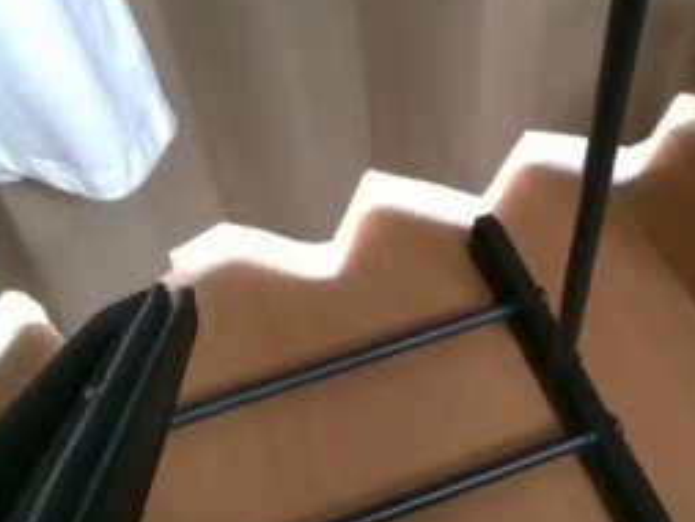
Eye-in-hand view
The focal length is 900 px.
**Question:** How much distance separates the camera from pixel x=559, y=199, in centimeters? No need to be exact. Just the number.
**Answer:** 105

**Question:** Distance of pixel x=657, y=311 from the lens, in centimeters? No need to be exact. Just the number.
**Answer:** 93

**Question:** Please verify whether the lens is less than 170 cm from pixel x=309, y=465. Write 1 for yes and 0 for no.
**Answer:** 1

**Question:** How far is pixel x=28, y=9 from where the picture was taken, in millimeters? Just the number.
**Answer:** 528

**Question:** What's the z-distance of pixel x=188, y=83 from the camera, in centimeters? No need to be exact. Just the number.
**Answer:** 84

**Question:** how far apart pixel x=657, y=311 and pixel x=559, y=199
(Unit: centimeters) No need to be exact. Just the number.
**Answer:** 19

